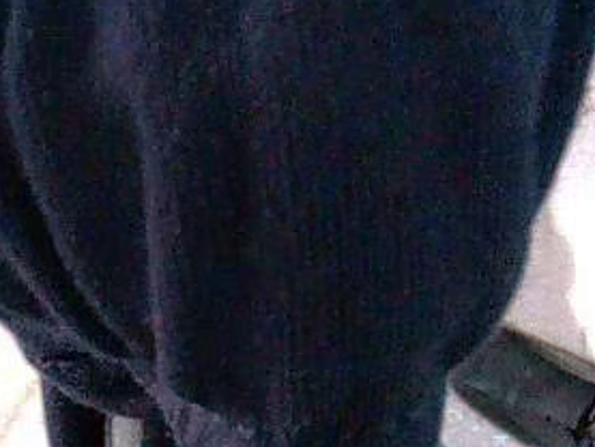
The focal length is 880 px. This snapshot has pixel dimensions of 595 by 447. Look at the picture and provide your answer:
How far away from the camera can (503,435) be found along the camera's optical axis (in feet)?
2.177

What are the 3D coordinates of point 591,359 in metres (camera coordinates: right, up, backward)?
(0.231, -0.109, -0.701)

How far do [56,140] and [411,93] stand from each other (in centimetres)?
2.4

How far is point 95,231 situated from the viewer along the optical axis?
59 millimetres

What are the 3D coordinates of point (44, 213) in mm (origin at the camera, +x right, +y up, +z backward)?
(-18, 1, -61)

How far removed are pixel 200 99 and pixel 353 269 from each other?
0.015 metres

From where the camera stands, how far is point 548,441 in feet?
2.129

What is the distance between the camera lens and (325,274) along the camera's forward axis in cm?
5.6

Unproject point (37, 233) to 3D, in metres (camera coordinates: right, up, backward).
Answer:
(-0.019, -0.001, -0.062)

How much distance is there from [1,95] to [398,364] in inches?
1.29

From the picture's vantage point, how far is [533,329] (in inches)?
27.60

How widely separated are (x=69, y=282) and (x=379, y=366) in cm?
2.3

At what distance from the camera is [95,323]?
2.47 inches

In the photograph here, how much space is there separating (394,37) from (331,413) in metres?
0.025

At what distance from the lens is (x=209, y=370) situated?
57 mm

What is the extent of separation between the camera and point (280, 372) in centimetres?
5.6

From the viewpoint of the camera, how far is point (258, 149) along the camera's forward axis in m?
0.057
